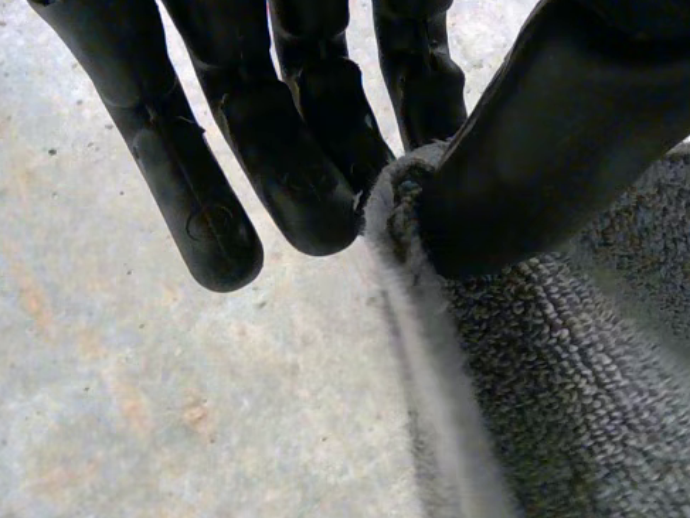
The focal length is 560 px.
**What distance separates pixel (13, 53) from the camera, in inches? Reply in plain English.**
In camera coordinates, pixel (13, 53) has a depth of 26.4 in.

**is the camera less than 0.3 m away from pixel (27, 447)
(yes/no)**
no

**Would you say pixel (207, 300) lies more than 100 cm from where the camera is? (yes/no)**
no

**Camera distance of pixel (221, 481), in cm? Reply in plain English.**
The range from the camera to pixel (221, 481) is 59.9 cm.

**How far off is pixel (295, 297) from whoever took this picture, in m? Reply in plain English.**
Pixel (295, 297) has a depth from the camera of 0.666 m.

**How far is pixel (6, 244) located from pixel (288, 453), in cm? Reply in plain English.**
A straight line from pixel (6, 244) to pixel (288, 453) would be 37.5 cm long.

